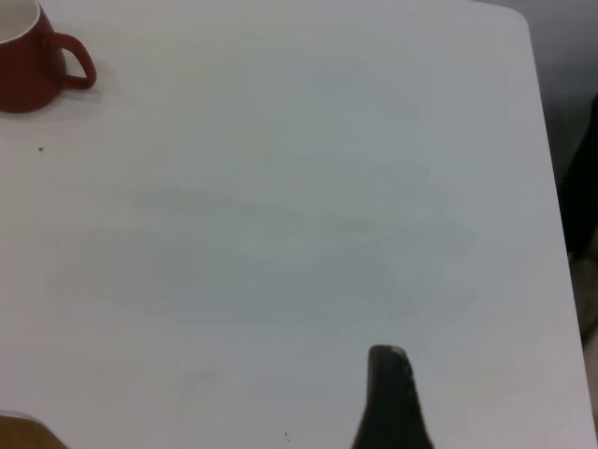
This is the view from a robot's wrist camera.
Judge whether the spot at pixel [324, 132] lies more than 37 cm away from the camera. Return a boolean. True
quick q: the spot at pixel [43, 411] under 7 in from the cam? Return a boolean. False
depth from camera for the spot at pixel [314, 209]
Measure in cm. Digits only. 50.8
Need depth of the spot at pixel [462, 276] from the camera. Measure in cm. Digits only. 48.8
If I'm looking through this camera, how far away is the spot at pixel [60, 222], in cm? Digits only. 47.8
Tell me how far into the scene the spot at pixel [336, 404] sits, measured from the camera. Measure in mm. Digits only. 423
